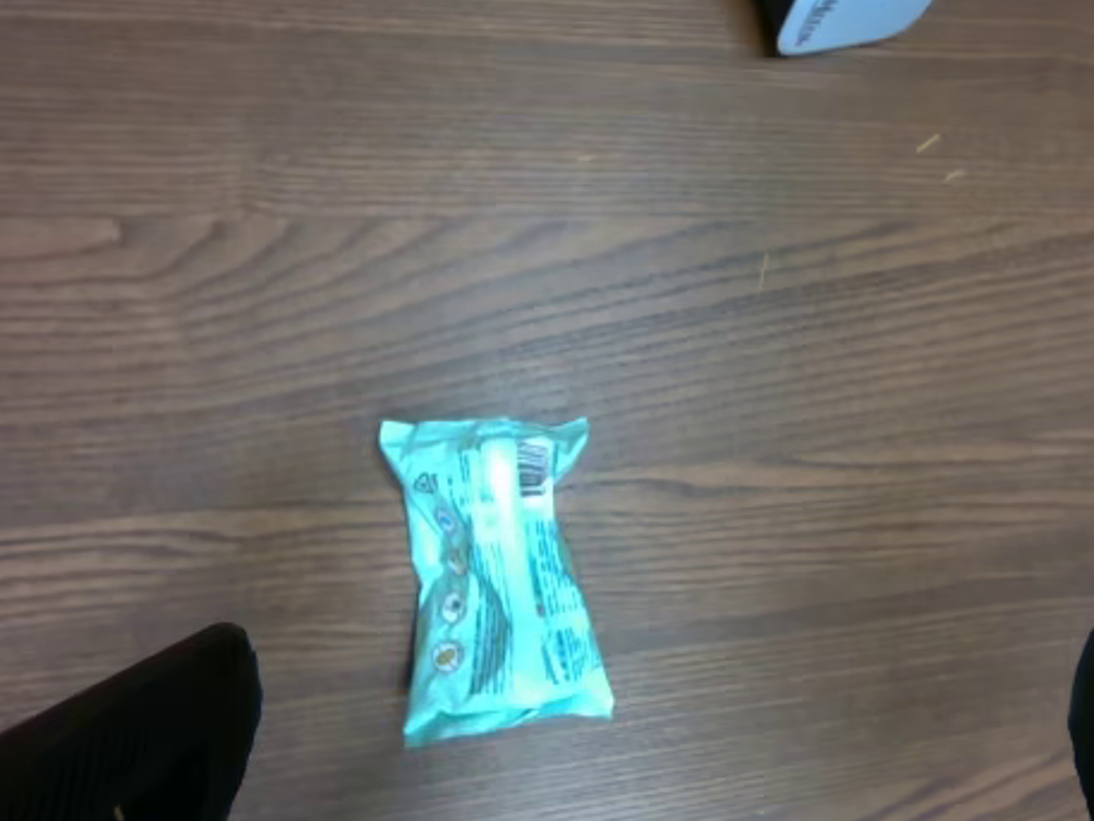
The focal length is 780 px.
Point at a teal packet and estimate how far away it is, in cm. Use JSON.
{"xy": [508, 654], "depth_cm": 30.5}
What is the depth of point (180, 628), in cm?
30.5
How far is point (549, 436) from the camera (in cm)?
33.2
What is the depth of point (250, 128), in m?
0.337
